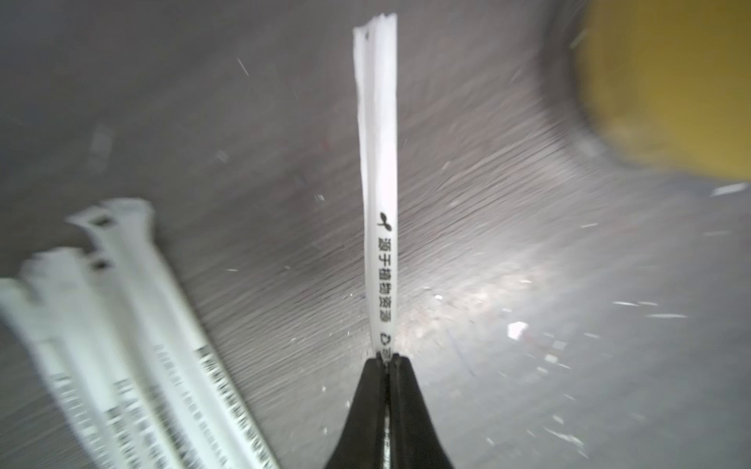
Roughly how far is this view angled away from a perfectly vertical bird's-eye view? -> About 10°.
